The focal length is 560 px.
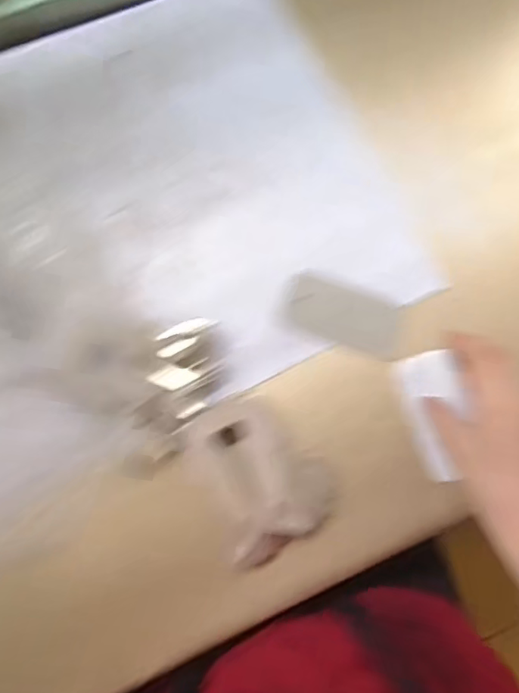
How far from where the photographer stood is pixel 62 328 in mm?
416

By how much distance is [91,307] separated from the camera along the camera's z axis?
1.405ft

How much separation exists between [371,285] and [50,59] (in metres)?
0.362

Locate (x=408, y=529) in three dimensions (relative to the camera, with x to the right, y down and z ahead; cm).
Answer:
(11.8, 14.0, 44.4)

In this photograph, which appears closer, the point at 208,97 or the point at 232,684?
the point at 232,684

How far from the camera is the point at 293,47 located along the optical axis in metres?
0.518

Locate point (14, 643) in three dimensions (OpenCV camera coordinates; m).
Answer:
(-0.166, 0.202, 0.436)

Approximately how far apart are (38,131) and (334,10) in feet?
0.999

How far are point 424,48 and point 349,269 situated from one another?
0.241 m

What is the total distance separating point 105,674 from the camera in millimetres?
460

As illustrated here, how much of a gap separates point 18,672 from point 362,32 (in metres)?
0.603

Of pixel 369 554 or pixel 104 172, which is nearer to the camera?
pixel 369 554

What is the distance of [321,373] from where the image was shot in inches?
18.93

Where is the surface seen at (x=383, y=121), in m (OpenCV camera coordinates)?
(0.119, -0.217, 0.513)

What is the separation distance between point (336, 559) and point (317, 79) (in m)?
0.422

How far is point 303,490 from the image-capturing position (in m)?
0.436

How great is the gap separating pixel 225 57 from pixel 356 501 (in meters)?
0.415

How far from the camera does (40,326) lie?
40.5 cm

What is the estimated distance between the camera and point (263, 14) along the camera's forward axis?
0.521m

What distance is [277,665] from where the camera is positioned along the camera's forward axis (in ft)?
1.446

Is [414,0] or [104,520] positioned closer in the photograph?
[104,520]
